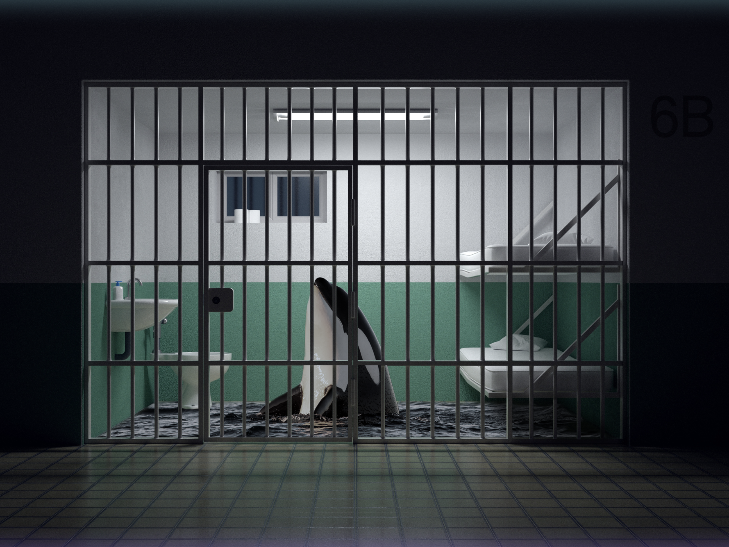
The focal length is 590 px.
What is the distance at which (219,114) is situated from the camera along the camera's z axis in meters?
5.70

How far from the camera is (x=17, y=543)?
261cm

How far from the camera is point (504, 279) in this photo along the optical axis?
5.91 metres

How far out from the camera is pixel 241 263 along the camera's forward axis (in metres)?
4.25

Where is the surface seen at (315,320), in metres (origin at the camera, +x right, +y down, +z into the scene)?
(-0.42, 0.40, 5.10)

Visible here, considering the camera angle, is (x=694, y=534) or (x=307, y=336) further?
(x=307, y=336)

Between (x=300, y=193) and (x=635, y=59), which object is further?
(x=300, y=193)

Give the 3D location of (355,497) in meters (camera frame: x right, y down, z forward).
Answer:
(-0.05, 1.20, 3.19)

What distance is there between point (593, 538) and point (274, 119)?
15.8ft

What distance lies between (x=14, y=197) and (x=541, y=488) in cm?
395

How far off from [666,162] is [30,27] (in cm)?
459

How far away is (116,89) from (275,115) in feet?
4.95

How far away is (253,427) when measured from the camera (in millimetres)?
4759

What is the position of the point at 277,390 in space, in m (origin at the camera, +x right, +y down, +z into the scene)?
(-0.89, 1.18, 6.01)

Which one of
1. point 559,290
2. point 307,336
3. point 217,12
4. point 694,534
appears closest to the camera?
point 694,534

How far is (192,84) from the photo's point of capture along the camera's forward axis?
4215 mm

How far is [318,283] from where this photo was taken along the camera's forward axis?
506 centimetres

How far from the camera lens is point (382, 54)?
4194 mm

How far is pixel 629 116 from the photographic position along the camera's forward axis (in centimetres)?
425

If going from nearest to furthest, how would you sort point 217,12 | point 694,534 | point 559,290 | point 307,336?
point 694,534 < point 217,12 < point 307,336 < point 559,290

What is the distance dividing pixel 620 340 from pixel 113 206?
4237 mm

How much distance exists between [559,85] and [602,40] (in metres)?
0.41

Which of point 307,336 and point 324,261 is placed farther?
point 307,336
